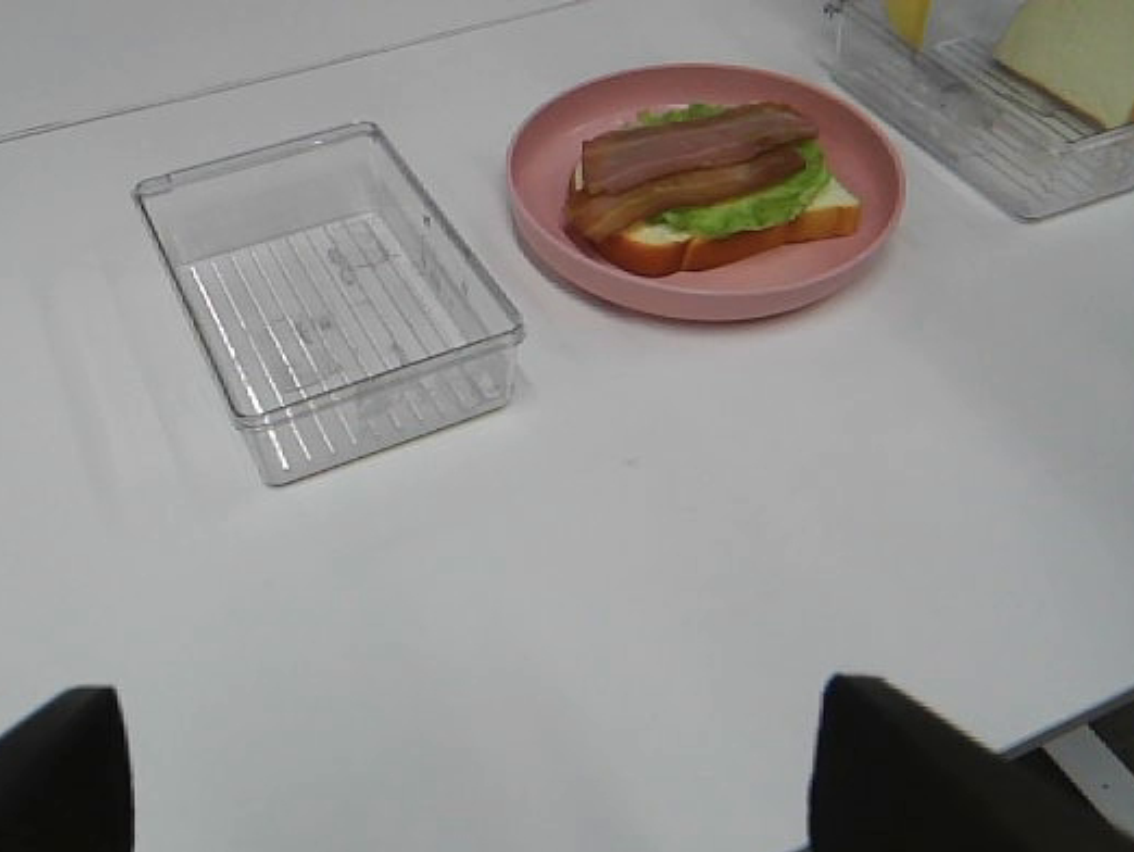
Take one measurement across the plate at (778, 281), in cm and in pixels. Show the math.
Physical span: about 20.4 cm
Edges: (511, 192), (902, 192)
Span in pixels = 902 - 511 = 391 px
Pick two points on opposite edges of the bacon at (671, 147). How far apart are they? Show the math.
Physical span: about 12.3 cm
Edges: (583, 169), (802, 115)
Span in pixels = sqrt((802 - 583)^2 + (169 - 115)^2) = 226 px
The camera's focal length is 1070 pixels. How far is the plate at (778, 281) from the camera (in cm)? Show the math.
Depth = focal length * physical span / span in pixels = 1070 * 20.4 / 391 = 55.8 cm
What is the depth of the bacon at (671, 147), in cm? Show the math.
Depth = focal length * physical span / span in pixels = 1070 * 12.3 / 226 = 58.2 cm
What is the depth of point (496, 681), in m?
0.409
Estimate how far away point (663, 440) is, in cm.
48.7
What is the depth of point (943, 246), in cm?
57.3
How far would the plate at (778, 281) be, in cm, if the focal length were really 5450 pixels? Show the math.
Depth = focal length * physical span / span in pixels = 5450 * 20.4 / 391 = 284.3 cm
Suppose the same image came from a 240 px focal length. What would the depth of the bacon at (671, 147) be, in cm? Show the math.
Depth = focal length * physical span / span in pixels = 240 * 12.3 / 226 = 13.1 cm
